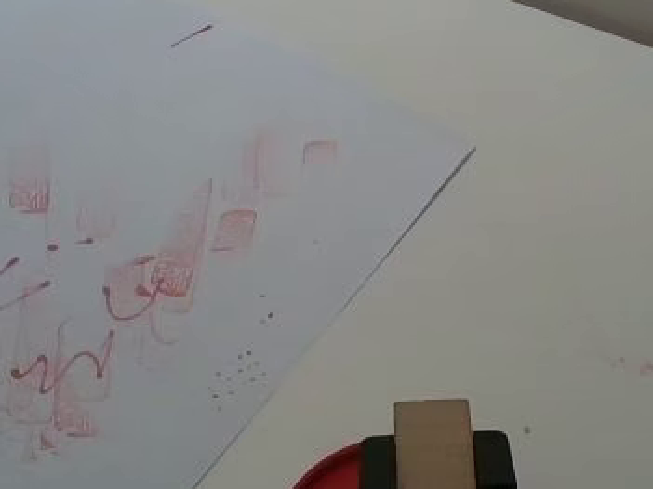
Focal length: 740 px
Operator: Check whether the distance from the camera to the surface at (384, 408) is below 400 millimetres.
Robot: yes
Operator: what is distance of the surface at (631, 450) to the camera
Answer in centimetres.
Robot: 21 centimetres
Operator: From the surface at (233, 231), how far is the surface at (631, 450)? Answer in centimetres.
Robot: 15 centimetres
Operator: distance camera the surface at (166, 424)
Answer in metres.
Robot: 0.21 metres
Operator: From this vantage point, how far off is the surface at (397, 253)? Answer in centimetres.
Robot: 26 centimetres
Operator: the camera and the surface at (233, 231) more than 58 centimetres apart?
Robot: no
